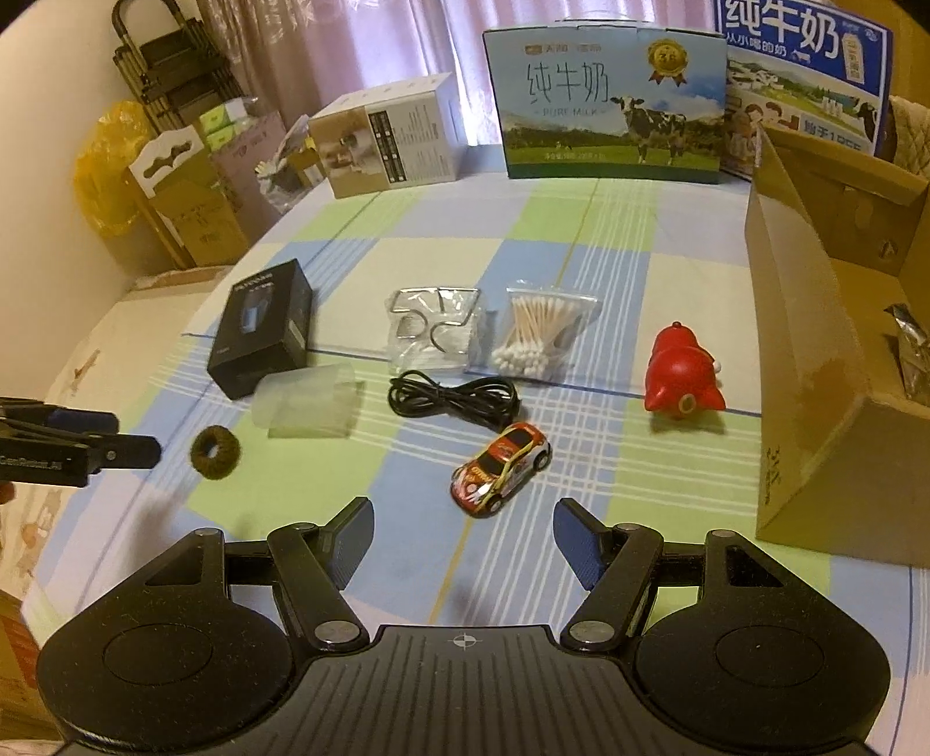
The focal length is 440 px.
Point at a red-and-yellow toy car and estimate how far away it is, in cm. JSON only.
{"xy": [521, 450], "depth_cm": 24.6}
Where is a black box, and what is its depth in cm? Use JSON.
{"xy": [263, 329], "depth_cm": 33.1}
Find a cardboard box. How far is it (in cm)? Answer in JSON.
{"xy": [395, 135], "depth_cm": 47.5}
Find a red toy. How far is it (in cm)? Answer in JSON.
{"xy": [679, 374], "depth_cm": 23.5}
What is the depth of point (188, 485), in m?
0.299
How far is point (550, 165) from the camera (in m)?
0.471
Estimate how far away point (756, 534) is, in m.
0.197
